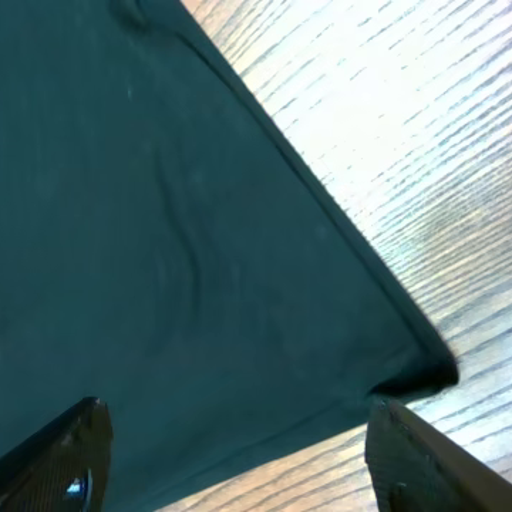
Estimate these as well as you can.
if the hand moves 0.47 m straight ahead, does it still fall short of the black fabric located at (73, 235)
nope
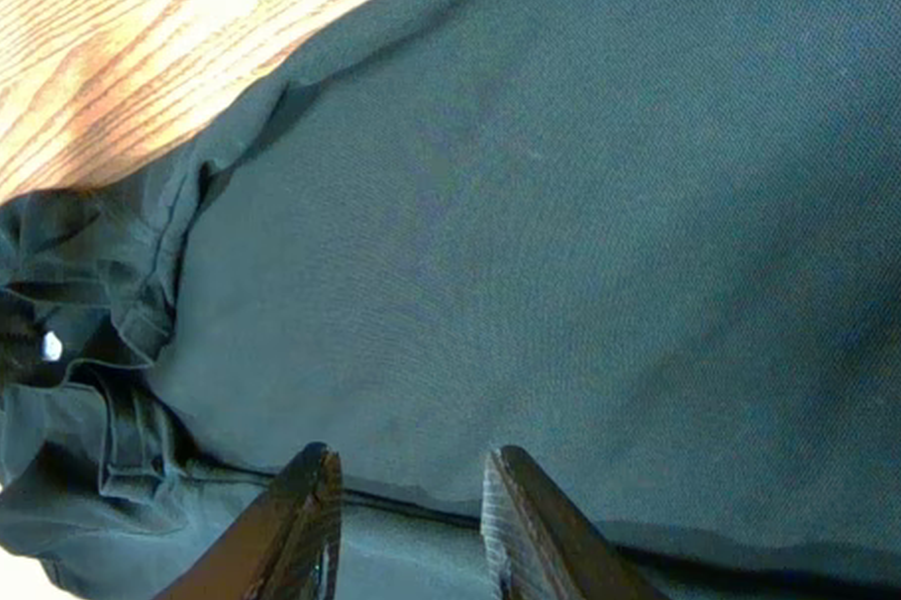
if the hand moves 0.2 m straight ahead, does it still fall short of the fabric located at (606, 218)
nope
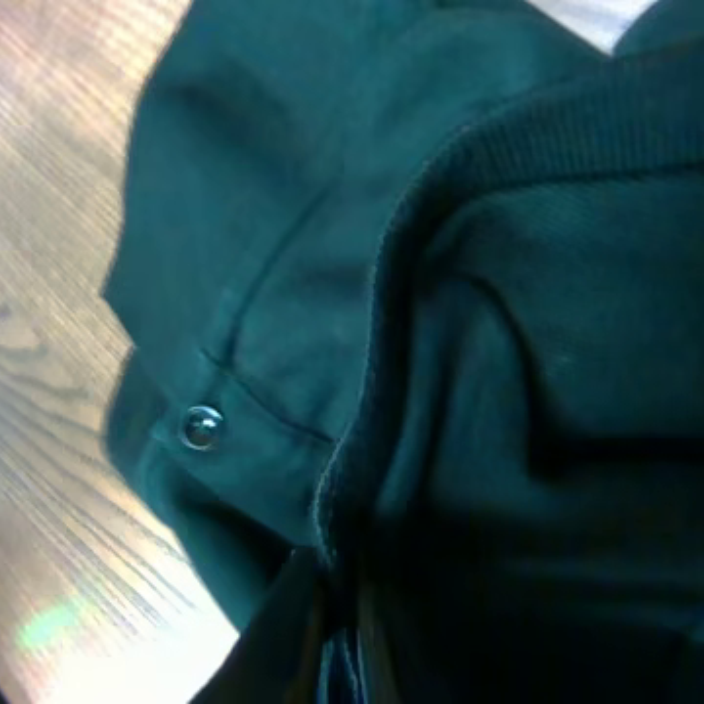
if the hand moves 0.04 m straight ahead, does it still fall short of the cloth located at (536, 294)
yep
